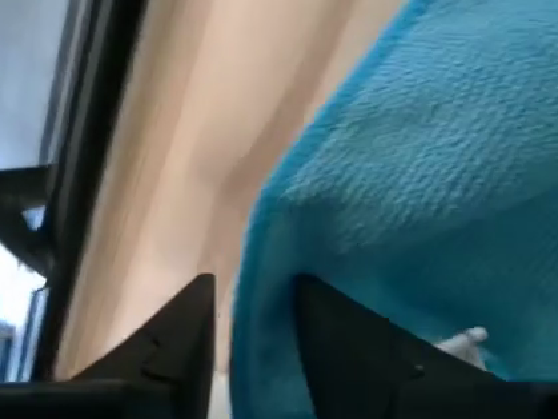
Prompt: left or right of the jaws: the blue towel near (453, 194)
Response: right

